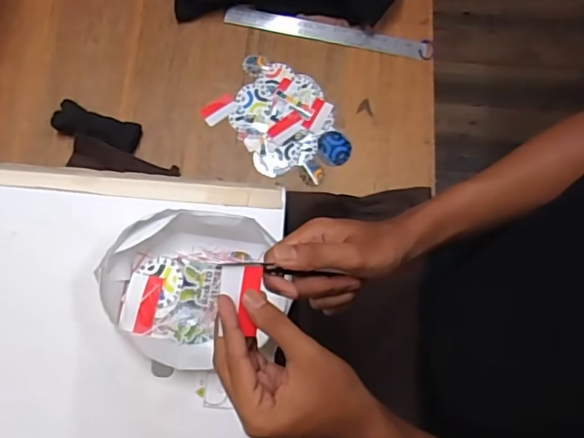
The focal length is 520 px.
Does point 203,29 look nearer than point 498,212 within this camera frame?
No

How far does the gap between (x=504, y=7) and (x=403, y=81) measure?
1.217 meters

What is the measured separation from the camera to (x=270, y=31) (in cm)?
83.8

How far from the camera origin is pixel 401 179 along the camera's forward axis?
0.797m

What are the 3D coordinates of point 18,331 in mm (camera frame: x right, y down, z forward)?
(-301, 124, 566)

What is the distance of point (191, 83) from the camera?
2.692ft

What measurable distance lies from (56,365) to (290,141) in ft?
1.465

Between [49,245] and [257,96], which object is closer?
[49,245]

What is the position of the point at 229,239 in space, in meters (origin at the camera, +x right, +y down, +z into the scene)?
(-0.071, 0.023, 0.583)

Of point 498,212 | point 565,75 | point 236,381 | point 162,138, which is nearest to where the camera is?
point 236,381

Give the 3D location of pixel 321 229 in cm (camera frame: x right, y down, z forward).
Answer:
(2.5, 0.9, 42.9)

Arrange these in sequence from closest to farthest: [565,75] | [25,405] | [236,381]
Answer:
1. [236,381]
2. [25,405]
3. [565,75]

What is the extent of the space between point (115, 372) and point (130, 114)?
1.360 ft

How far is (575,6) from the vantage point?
1.799 m

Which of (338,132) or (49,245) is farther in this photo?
(338,132)

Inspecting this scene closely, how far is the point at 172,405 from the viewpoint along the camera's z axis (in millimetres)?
554

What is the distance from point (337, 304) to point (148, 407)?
0.257 m

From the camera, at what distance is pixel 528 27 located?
5.803 ft

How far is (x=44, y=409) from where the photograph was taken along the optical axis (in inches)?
21.75

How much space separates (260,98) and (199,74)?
10.5cm

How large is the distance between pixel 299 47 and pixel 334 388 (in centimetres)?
61.9

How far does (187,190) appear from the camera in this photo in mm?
606

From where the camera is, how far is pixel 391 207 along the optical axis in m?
0.769
